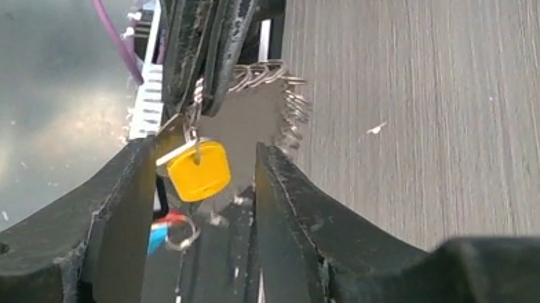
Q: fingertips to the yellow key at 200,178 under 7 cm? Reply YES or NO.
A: YES
